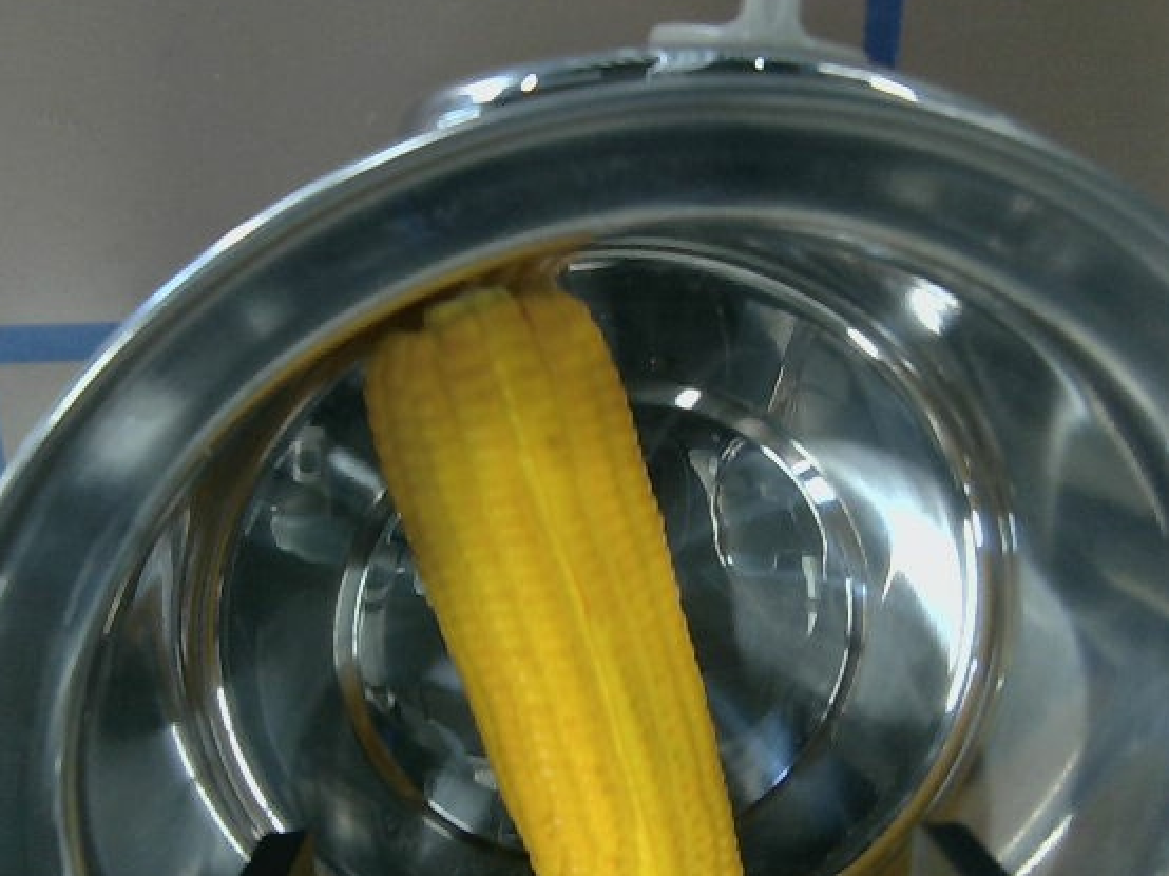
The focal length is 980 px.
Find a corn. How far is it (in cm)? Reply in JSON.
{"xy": [507, 444], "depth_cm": 18.0}
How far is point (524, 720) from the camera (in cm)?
19.6
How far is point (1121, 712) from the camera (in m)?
0.21
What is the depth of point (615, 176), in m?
0.14
